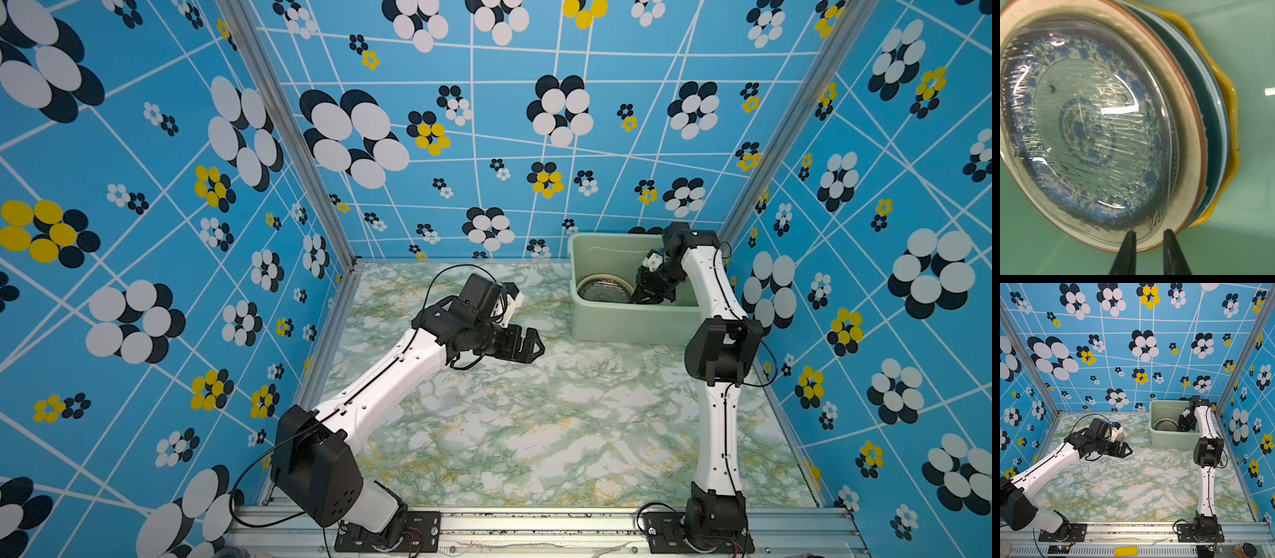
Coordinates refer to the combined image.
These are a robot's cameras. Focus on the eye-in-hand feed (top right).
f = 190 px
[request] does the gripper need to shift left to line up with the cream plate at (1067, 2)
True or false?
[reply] True.
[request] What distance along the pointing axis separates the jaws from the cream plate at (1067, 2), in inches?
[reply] 1.9 in.
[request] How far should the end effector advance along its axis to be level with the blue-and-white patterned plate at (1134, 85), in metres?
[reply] 0.037 m.
